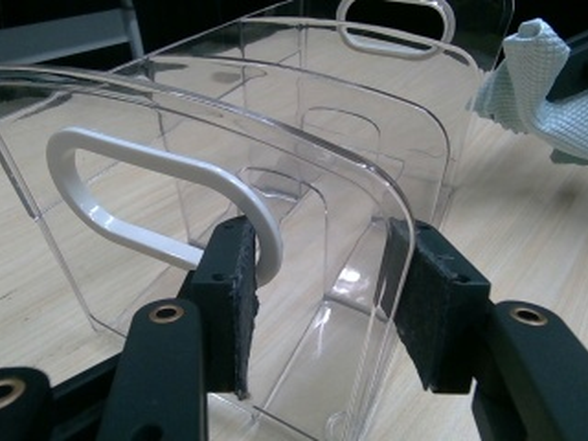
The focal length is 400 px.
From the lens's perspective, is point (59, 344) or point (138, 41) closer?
point (59, 344)

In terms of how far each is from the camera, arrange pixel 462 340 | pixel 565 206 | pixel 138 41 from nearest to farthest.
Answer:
pixel 462 340
pixel 565 206
pixel 138 41

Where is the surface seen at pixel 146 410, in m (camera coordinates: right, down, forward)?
(-0.018, 0.024, 0.049)

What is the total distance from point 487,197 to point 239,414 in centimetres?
24.6

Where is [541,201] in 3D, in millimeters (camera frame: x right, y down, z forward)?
(193, -15, 313)

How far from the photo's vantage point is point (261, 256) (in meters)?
0.098

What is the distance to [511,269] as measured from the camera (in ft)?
0.845

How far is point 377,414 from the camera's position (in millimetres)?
185

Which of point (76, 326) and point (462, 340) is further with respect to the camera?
point (76, 326)

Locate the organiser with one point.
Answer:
(173, 118)

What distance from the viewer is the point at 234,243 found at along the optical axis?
0.085 m

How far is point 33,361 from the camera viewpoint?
201 mm

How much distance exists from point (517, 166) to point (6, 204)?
420 millimetres

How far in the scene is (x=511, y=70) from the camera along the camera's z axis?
0.232m

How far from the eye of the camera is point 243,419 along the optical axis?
0.597ft

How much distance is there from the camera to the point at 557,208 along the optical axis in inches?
12.02

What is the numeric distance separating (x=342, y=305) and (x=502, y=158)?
0.231 meters

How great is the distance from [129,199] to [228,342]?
26.3 centimetres
